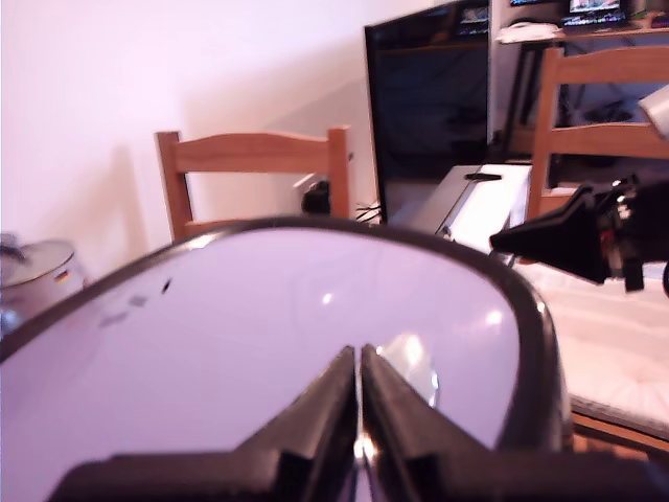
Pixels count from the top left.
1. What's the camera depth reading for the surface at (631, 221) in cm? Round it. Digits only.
31
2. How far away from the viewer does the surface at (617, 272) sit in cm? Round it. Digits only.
32
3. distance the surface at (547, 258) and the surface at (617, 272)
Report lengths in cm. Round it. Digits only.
5
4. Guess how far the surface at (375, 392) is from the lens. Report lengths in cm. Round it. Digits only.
10
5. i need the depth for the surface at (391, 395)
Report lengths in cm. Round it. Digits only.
10
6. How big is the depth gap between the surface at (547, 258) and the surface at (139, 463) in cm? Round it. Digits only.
29
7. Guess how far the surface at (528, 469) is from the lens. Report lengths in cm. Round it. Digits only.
5
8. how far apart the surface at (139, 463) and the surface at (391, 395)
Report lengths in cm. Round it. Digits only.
5
